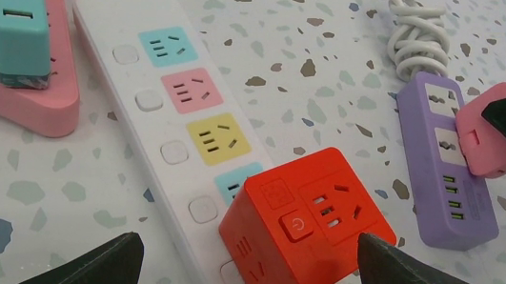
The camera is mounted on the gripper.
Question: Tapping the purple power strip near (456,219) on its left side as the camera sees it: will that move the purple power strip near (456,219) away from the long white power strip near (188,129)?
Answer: yes

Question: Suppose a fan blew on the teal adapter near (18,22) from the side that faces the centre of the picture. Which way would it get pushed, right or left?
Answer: left

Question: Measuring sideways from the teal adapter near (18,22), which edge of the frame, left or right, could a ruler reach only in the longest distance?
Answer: right

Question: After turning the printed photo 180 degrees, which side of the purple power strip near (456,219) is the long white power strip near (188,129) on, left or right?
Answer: right

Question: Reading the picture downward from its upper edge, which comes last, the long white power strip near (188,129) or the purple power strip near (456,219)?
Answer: the purple power strip

